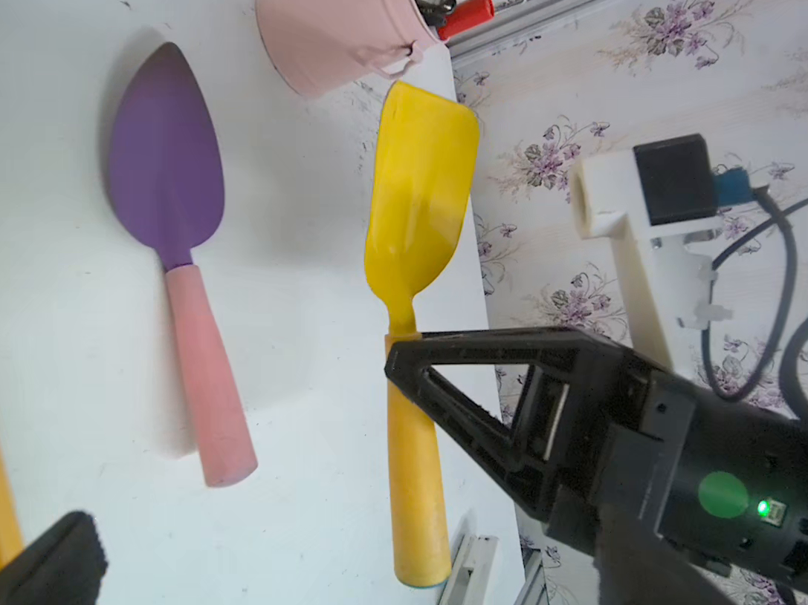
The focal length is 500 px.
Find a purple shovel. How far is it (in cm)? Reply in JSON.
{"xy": [166, 168], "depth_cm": 26.9}
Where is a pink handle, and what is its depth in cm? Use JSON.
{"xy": [211, 393], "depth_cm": 24.5}
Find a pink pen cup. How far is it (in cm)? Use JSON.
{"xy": [340, 19], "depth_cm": 34.0}
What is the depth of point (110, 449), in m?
0.224
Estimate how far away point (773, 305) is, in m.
0.626
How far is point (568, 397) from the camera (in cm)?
18.4
